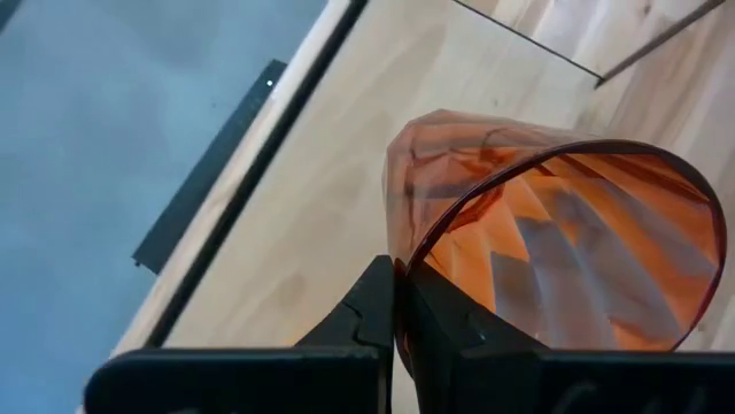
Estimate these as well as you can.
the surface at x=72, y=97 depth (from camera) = 1199 mm.
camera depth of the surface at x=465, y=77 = 297 mm.
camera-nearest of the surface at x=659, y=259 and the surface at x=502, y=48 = The surface at x=659, y=259.
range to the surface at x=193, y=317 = 272 mm.
